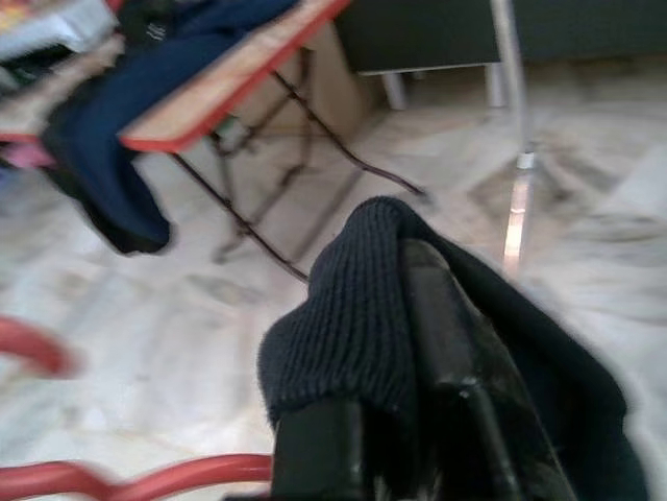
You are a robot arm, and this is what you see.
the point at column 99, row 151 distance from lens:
22 inches.
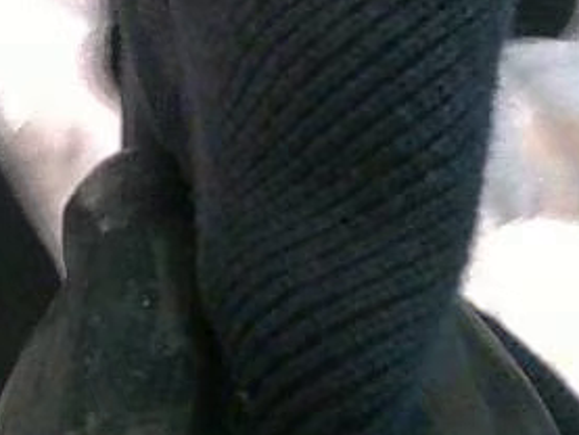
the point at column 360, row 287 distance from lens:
2 inches.
